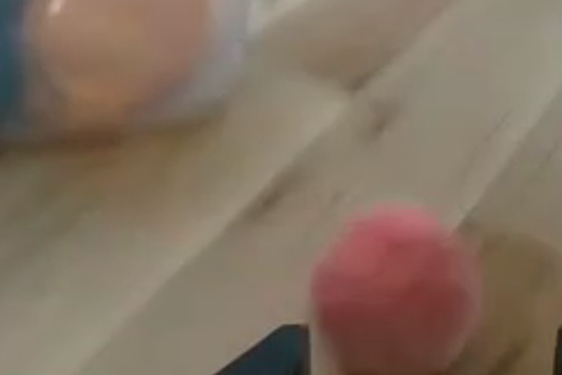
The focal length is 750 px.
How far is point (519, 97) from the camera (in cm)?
20.3
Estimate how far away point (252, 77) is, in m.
0.200
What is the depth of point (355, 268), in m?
0.132
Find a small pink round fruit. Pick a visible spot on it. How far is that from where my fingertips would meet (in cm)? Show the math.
Where the fingertips would meet: at (447, 365), depth ≈ 11.0 cm
Small pink round fruit: at (397, 277), depth ≈ 13.0 cm
Forward = object depth - fingertip depth = 13.0 - 11.0 = 2.0 cm
Right of the fingertips ≈ -0.7 cm
Down from the fingertips ≈ -1.2 cm
Straight-line distance = sqrt(forward^2 + right^2 + down^2) = sqrt(2.0^2 + (-0.7)^2 + (-1.2)^2) = 2.4 cm
